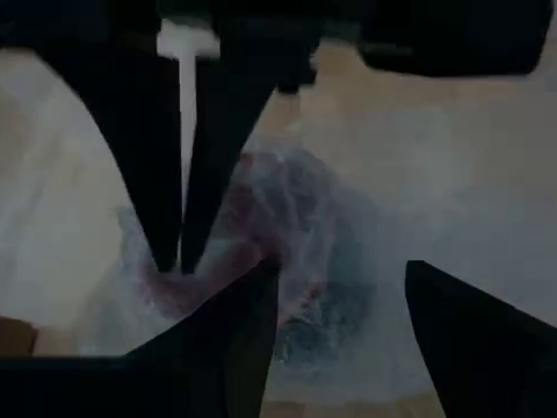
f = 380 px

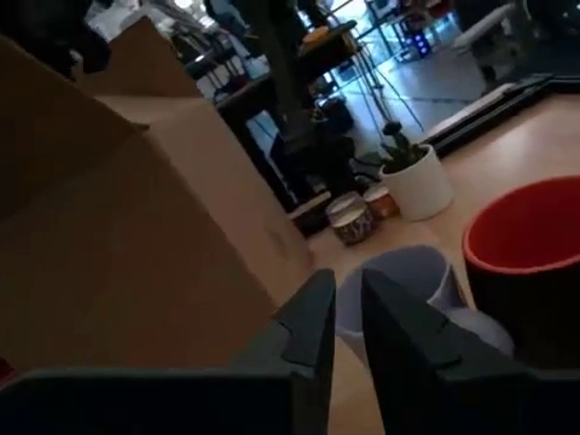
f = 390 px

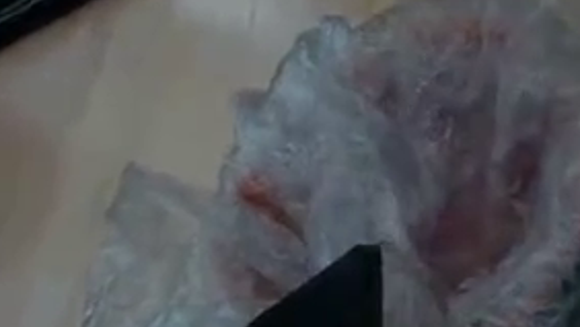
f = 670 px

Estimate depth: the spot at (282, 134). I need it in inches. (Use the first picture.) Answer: 12.7 inches
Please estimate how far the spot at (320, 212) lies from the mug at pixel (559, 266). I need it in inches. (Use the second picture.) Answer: 21.3 inches
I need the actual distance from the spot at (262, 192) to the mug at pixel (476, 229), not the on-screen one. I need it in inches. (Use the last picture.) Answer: 1.9 inches
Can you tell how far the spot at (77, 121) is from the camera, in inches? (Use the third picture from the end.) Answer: 16.6 inches
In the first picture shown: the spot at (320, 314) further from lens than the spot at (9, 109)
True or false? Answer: False
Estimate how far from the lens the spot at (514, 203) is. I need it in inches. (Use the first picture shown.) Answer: 9.2 inches
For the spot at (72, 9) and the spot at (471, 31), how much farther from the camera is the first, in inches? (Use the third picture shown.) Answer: 17.8 inches
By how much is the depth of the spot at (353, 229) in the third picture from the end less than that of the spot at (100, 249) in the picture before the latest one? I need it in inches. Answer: 1.9 inches
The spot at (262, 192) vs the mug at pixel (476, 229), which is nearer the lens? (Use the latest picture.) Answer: The mug at pixel (476, 229)
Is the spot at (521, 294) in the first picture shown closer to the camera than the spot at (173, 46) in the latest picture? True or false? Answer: True
